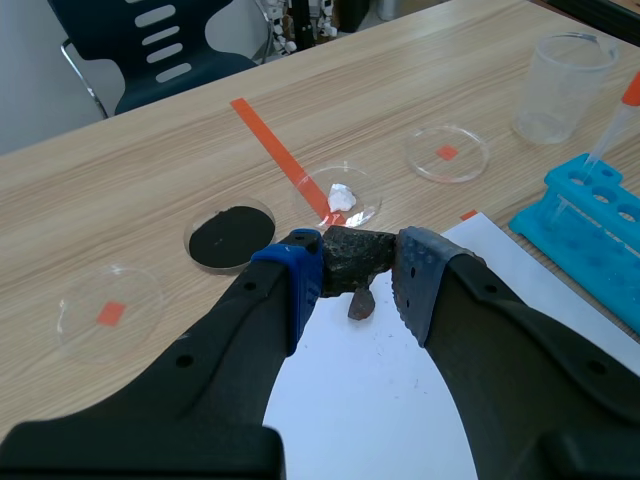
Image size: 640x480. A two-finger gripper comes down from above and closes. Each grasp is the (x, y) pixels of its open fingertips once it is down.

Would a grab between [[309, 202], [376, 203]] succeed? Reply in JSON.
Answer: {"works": true}

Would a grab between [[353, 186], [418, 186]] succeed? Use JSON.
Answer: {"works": false, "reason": "misses"}

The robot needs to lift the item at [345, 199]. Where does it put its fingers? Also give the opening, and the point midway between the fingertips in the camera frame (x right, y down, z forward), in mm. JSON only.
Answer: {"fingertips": [[314, 213], [365, 191]], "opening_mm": 59, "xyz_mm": [17, -45, 393]}

